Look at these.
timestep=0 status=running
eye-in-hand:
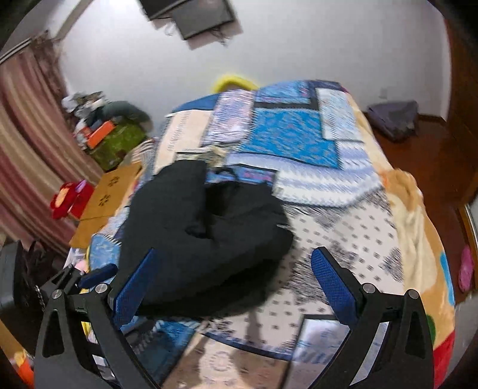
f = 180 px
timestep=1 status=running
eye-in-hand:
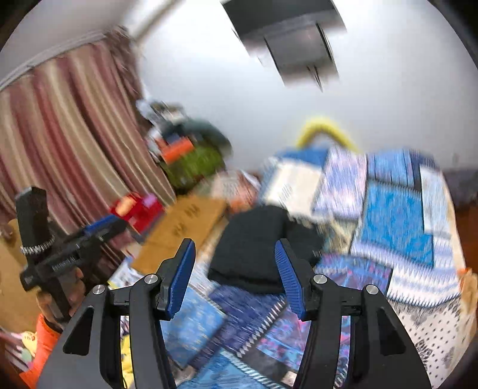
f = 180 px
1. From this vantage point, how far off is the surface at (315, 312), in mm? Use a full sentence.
The camera's distance to the surface at (315, 312) comes out to 61 millimetres.
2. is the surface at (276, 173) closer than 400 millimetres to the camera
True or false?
False
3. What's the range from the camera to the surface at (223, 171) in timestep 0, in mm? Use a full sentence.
The camera's distance to the surface at (223, 171) in timestep 0 comes out to 389 millimetres.
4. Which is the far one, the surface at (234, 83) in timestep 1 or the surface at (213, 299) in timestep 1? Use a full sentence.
For the surface at (234, 83) in timestep 1 versus the surface at (213, 299) in timestep 1, the deeper object is the surface at (234, 83) in timestep 1.
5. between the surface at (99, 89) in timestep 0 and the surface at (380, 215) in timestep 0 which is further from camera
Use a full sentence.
Looking at the surface at (99, 89) in timestep 0 and the surface at (380, 215) in timestep 0, the one further back is the surface at (99, 89) in timestep 0.
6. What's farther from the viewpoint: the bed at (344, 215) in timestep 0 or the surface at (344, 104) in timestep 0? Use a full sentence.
Comparing the bed at (344, 215) in timestep 0 with the surface at (344, 104) in timestep 0, the object at greater depth is the surface at (344, 104) in timestep 0.
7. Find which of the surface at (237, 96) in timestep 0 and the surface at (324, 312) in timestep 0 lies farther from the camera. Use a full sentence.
Ranking the surface at (237, 96) in timestep 0 and the surface at (324, 312) in timestep 0 by depth, the farther comes out as the surface at (237, 96) in timestep 0.
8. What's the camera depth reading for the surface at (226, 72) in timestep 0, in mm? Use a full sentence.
Along the camera's viewing axis, the surface at (226, 72) in timestep 0 is 1140 millimetres out.
